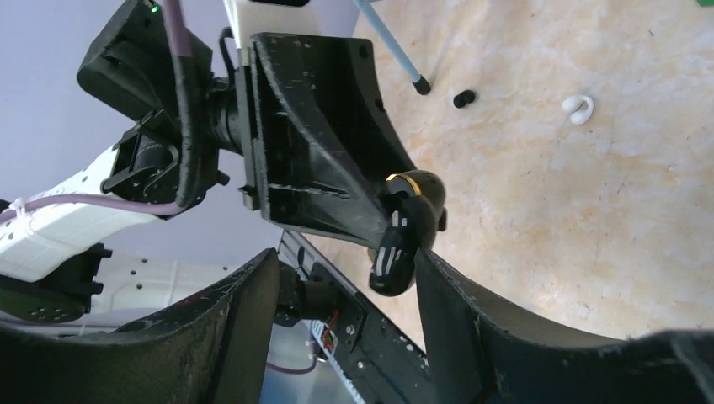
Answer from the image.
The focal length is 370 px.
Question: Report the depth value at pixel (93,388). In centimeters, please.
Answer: 4.7cm.

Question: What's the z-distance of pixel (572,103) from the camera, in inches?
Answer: 12.7in.

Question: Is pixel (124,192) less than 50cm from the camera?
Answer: Yes.

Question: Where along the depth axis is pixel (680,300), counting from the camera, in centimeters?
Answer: 24.4cm.

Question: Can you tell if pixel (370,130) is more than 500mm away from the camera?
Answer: No.

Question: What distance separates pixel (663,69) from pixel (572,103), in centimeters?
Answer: 6.4cm.

